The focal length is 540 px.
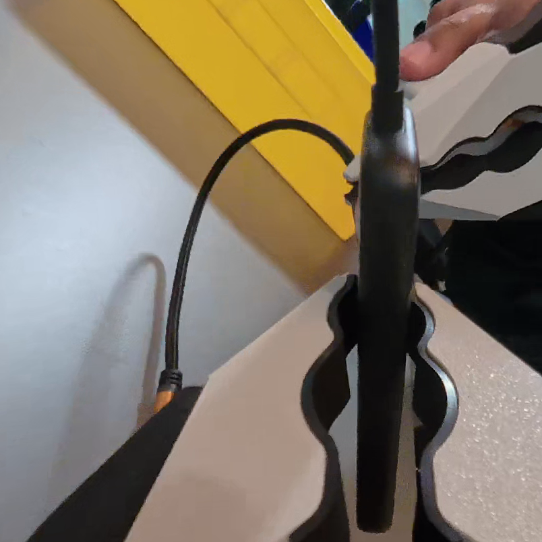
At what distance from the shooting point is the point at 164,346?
0.704 ft

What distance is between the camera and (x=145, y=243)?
254 millimetres

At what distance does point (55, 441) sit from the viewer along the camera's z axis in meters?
0.157

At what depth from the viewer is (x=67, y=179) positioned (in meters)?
0.247

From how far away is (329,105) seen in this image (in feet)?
1.390
